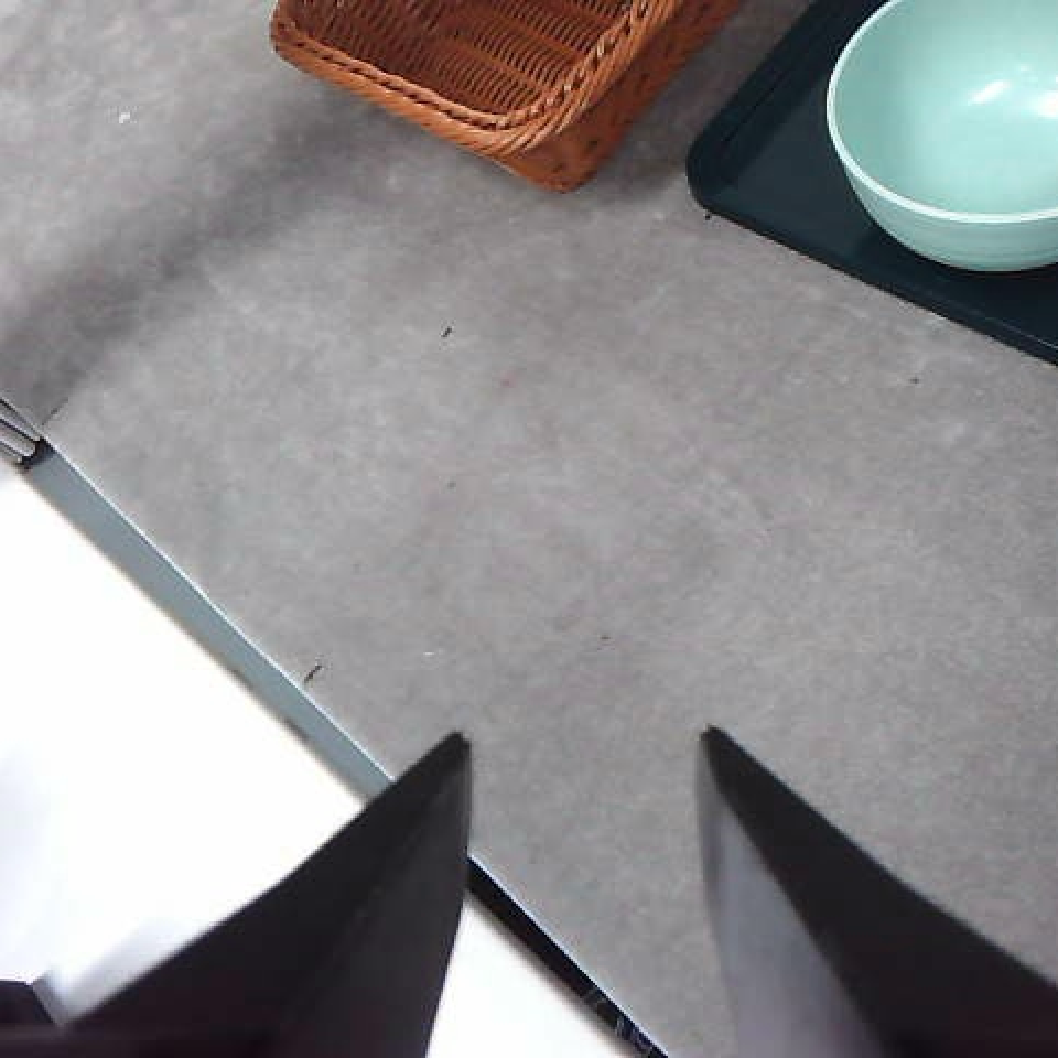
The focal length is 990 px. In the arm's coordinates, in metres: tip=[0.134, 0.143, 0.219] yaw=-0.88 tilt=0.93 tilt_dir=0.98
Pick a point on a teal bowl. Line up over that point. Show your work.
Teal bowl: pixel (1006, 131)
Where the gripper would land: (820, 944)
Offset right in the image ≈ 0.103 m
Offset up in the image ≈ 0.285 m
Image right, in the arm's axes = (cos(yaw), sin(yaw)) = (cos(-0.88), sin(-0.88)) = (0.637, -0.771)
Image up, in the arm's axes = (-sin(yaw), cos(yaw)) = (0.771, 0.637)
Move = offset right * image right + offset up * image up = 0.103 * (0.637, -0.771) + 0.285 * (0.771, 0.637) = (0.285, 0.102) m
New position = tip + move = (0.134, 0.143) + (0.285, 0.102) = (0.419, 0.245) m
Distance to move = sqrt(0.285^2 + 0.102^2) = 0.303 m
Lined up before moving (within 0.02 m)? 0.303 >= 0.02, so no
